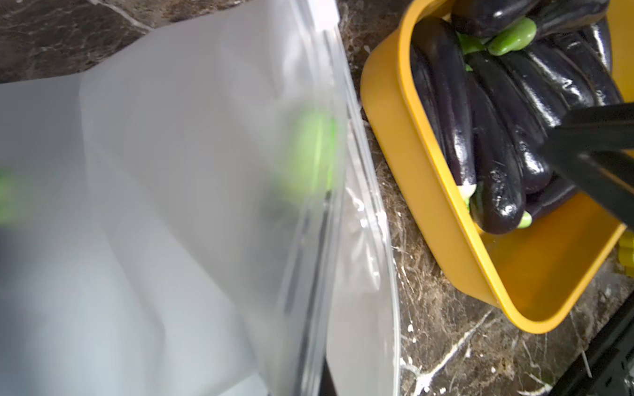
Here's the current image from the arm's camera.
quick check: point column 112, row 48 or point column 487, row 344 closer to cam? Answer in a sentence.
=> Looking at point column 112, row 48 and point column 487, row 344, what sits nearer the lens is point column 112, row 48.
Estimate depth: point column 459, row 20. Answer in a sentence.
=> Relative to the camera, point column 459, row 20 sits at a depth of 256 millimeters.
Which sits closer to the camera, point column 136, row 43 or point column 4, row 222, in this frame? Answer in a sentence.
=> Of point column 136, row 43 and point column 4, row 222, the one in front from the camera's view is point column 4, row 222.
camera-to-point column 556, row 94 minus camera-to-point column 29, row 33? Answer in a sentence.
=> Point column 556, row 94 is farther from the camera than point column 29, row 33 by 142 millimeters.
